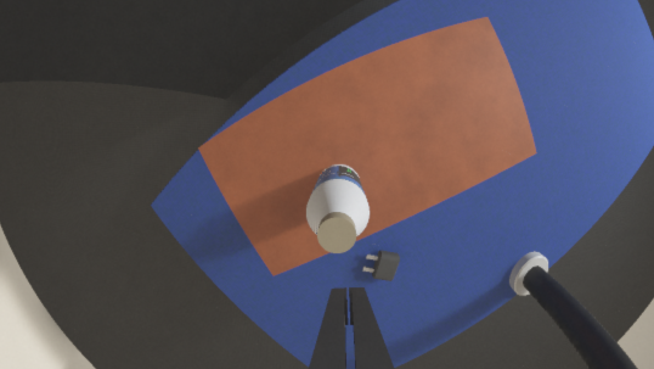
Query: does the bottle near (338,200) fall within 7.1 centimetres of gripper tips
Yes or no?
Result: No
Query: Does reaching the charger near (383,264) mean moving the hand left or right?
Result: right
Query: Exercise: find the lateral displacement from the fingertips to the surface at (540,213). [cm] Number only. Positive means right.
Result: 35.6
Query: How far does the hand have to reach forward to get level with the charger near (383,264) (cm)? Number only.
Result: 21.2
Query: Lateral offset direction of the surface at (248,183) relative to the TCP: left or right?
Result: left
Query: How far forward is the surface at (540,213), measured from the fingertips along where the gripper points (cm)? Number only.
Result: 23.4
